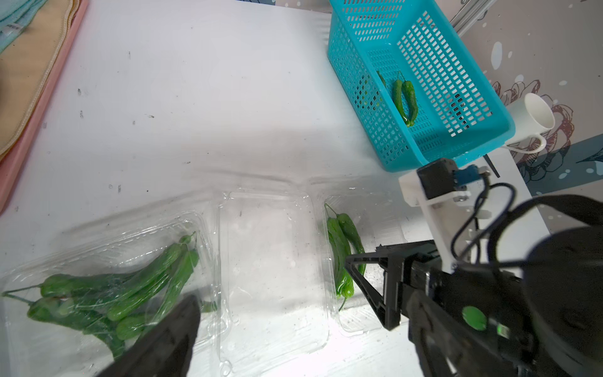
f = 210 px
(1) How far ahead along the tool axis is the container at 74,357 from the TCP?
Solution: 2.3 inches
(2) Up or down in the image to point at the container at 74,357?
Solution: down
(3) Find the left/right offset of the container at 74,357 relative to the tips of the gripper.
Solution: left by 9.3 inches
